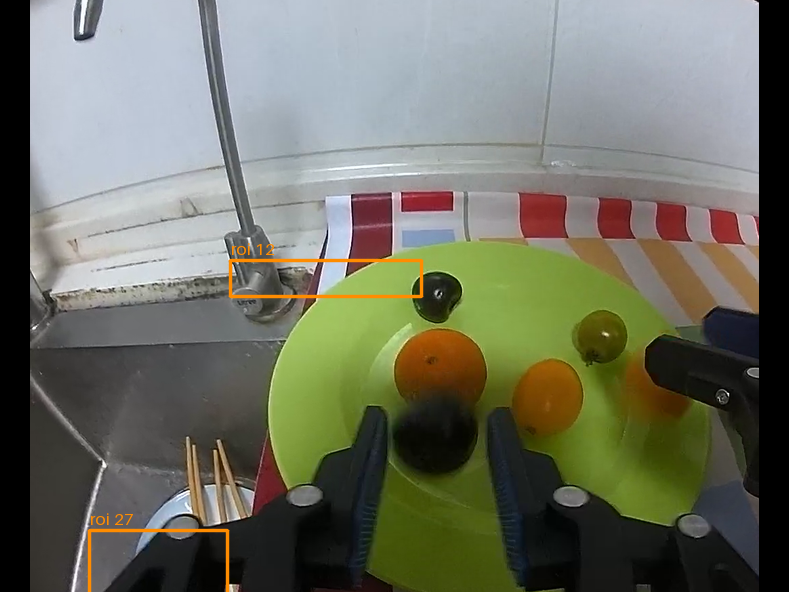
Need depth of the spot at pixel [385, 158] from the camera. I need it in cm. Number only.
32.2
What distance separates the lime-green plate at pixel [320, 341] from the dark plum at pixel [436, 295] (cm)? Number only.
6.7
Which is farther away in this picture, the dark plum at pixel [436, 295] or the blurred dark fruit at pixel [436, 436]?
dark plum
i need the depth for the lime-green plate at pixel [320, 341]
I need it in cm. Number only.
21.6
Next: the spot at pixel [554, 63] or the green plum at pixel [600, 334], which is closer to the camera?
green plum at pixel [600, 334]
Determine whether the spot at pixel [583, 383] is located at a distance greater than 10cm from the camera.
Yes.
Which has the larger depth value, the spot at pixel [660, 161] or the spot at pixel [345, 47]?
spot at pixel [660, 161]
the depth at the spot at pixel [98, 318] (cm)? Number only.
29.8
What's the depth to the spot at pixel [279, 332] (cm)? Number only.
27.4
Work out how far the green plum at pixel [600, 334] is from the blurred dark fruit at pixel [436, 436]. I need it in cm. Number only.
12.5
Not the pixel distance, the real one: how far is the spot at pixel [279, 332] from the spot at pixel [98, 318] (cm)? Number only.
18.5
